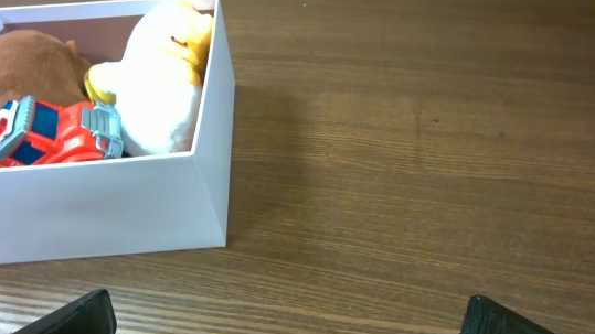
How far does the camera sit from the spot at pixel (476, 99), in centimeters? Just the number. 34.3
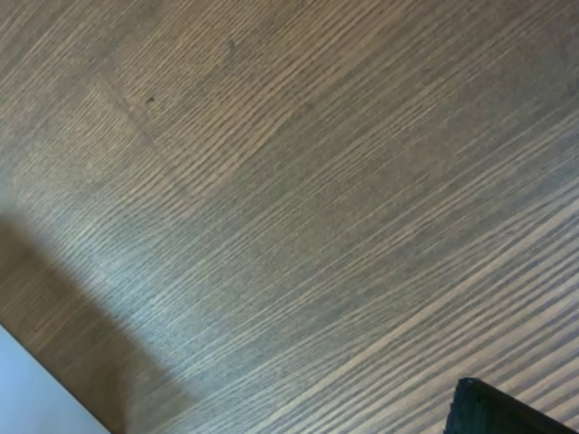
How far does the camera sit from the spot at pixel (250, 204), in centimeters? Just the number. 27.9
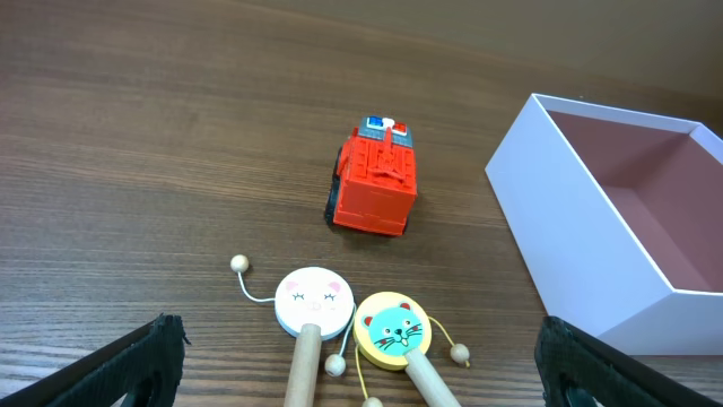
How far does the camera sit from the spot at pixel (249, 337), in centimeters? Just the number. 21.6
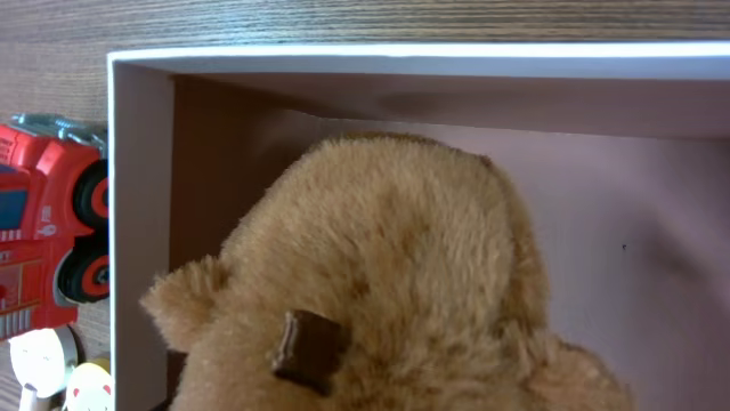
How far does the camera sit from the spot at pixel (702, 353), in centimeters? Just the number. 12.5
